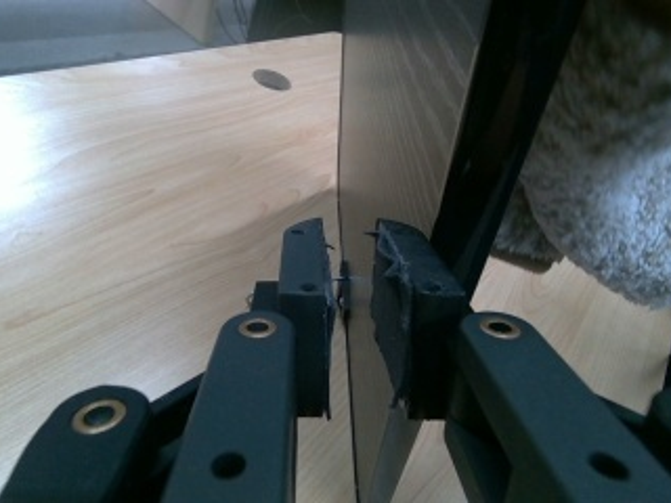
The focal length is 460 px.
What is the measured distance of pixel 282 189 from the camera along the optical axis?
16.50 inches

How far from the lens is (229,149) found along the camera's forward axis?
432 millimetres

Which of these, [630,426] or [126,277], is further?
[126,277]

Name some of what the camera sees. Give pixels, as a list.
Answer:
- thin panel [395,126]

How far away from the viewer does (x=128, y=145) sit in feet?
1.269

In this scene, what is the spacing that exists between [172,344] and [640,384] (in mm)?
394

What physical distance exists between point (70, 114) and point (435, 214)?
406 mm

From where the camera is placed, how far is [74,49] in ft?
5.289

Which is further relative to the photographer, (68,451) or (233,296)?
(233,296)

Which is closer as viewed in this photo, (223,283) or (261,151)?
(223,283)

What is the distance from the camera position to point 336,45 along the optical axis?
0.699 m

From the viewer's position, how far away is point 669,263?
0.439ft

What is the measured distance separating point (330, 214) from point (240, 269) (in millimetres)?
115

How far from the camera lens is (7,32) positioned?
4.907 ft

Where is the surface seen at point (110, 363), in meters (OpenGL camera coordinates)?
(-0.132, -0.066, -0.256)

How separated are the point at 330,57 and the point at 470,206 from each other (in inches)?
25.06

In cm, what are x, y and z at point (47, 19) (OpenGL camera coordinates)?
(-106.1, 85.4, -159.1)

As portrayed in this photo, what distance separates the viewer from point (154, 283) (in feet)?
0.994
